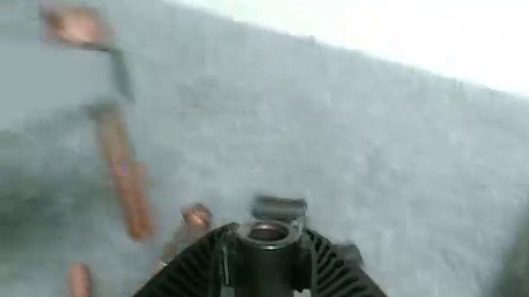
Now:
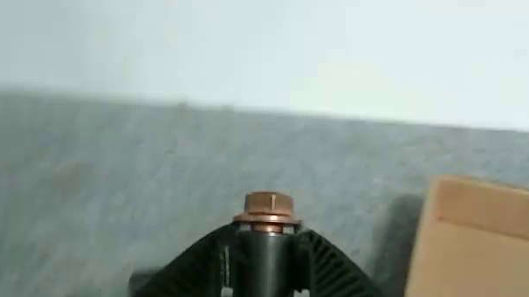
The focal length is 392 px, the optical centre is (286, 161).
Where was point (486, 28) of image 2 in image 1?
out of view
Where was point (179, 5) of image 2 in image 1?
out of view
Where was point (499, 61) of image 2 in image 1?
out of view
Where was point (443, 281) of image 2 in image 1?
out of view
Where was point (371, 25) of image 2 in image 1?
out of view
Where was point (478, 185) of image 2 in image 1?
out of view
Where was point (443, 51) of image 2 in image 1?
out of view
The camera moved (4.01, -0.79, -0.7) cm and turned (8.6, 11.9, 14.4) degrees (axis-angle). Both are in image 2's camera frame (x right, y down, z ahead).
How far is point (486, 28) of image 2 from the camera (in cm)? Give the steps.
Match in image 1: out of view, so can't triangulate
Estimated depth ≈ 38.6 cm
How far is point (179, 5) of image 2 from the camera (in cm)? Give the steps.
Match in image 1: out of view, so can't triangulate
Estimated depth ≈ 43.0 cm
